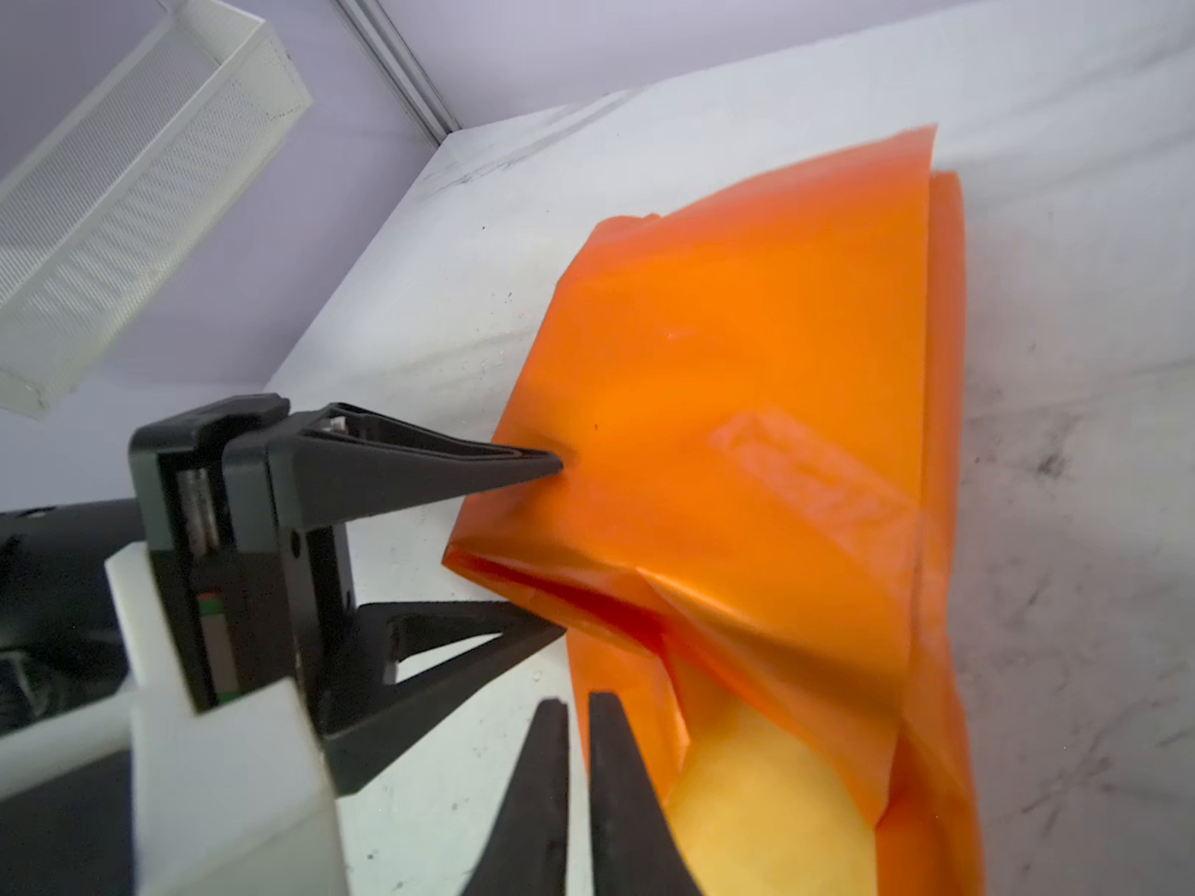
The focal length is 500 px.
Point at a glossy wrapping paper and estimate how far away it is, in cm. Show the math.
Position in the image: (739, 390)
Opposite edges: (455, 525), (954, 511)
Span in the image = sqrt((954 - 455)^2 + (525 - 511)^2) = 499 px
True span: about 13.8 cm
Depth = focal length * true span / span in the image = 500 * 13.8 / 499 = 13.8 cm
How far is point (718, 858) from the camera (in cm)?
16.1
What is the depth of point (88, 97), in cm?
41.3
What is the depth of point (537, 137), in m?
0.495
